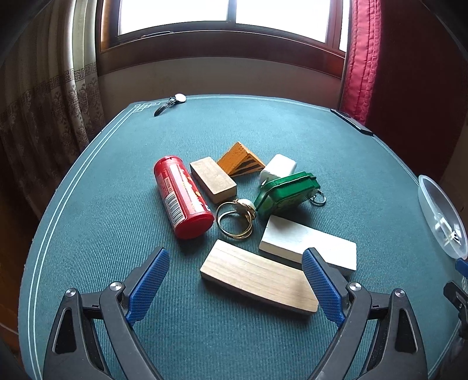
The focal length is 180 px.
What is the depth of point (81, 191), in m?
0.176
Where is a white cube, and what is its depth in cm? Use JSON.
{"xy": [278, 169], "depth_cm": 18.5}
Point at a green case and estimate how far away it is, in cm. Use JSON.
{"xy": [287, 190], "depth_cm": 14.0}
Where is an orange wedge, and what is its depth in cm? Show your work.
Pixel: (241, 161)
Endpoints: (227, 151), (250, 173)
Size in pixels = √((250 - 227)² + (173 - 151)²) = 32 px
Real size ≈ 3.8 cm
Distance = focal length · real size / size in pixels = 180 · 3.8 / 32 = 21.4 cm
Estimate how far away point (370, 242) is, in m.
0.154
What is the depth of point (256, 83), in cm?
58.7
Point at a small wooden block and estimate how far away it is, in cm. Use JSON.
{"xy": [213, 180], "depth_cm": 18.0}
